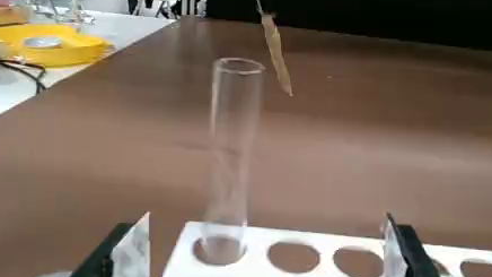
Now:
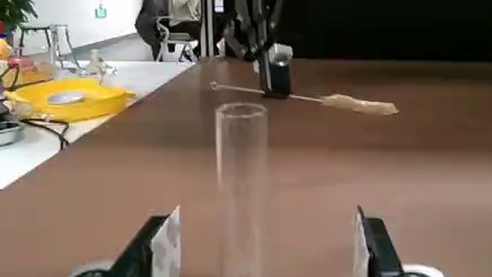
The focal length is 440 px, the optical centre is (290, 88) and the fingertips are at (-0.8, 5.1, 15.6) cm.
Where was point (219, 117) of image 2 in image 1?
[216, 70]
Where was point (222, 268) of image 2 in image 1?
[206, 207]
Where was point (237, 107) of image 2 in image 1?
[235, 63]
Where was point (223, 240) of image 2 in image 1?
[208, 184]
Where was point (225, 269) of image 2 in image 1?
[208, 208]
